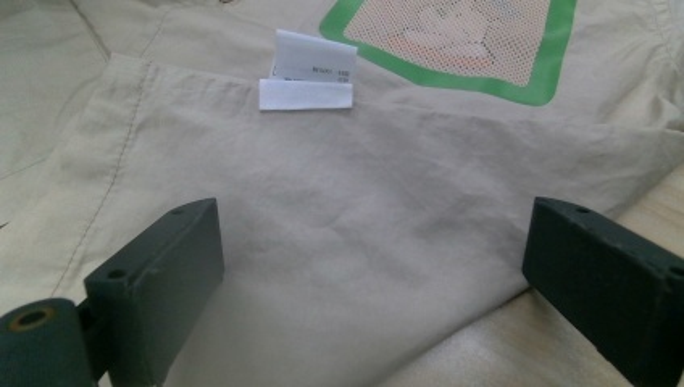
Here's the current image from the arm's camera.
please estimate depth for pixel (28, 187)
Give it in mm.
Depth: 109mm.
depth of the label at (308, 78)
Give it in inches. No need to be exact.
Roughly 5in from the viewpoint.
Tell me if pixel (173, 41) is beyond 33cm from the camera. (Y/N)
N
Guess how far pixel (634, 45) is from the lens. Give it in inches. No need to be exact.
I'd estimate 5in.
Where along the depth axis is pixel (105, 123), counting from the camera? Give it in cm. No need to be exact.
Its depth is about 12cm.
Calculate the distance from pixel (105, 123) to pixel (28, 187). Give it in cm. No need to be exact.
Roughly 3cm.
